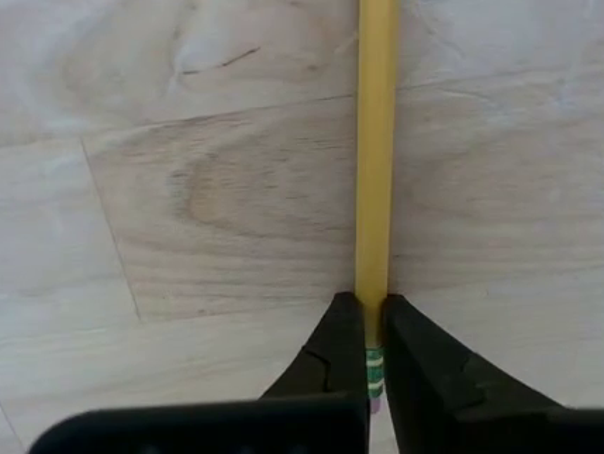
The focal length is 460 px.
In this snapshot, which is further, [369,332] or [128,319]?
[128,319]

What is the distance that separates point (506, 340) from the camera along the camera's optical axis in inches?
4.06

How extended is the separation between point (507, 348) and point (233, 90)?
8.4 centimetres

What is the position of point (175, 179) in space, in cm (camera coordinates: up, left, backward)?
(1.0, 2.6, -9.5)

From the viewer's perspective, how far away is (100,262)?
0.337ft

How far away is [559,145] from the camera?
87 millimetres

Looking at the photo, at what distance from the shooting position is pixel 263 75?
8.6cm

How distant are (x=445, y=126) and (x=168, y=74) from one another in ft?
0.18

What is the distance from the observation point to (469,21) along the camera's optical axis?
8.1 cm

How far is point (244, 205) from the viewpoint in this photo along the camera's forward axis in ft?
0.31

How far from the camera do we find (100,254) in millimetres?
102

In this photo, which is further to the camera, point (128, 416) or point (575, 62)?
point (575, 62)

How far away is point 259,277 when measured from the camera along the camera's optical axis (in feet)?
0.33

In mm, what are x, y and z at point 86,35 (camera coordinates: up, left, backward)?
(35, 39, -87)

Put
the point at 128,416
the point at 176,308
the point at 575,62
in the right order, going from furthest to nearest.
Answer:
the point at 176,308
the point at 575,62
the point at 128,416

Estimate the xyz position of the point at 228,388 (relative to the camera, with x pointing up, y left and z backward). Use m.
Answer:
(-0.039, 0.018, -0.112)

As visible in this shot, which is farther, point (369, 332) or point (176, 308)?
point (176, 308)

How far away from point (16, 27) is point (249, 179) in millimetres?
50

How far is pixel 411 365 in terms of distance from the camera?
0.247 feet

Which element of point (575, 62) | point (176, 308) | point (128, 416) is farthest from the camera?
point (176, 308)

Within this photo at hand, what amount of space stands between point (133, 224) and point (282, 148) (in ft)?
0.12

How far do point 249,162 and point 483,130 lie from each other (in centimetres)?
4.6

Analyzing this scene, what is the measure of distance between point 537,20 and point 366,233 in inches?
2.00
